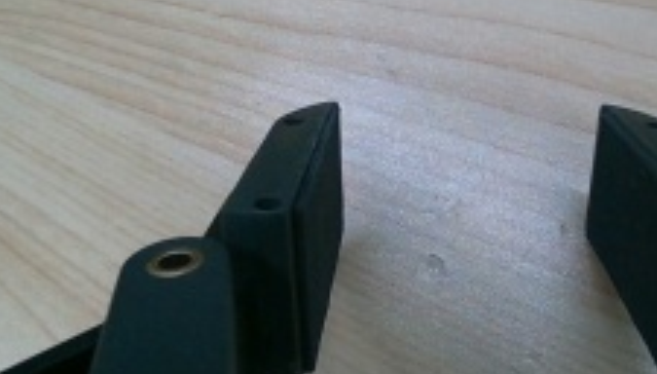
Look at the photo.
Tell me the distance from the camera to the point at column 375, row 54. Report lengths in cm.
About 13.2 centimeters from the camera.
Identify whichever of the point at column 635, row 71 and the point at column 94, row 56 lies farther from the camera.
The point at column 94, row 56 is deeper.
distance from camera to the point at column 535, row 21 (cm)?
About 12.8 centimeters.
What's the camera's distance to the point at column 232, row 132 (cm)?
Maybe 13.1 centimeters.
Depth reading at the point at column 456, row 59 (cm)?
Roughly 12.7 centimeters from the viewpoint.
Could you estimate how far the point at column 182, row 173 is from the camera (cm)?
About 12.9 centimeters from the camera.
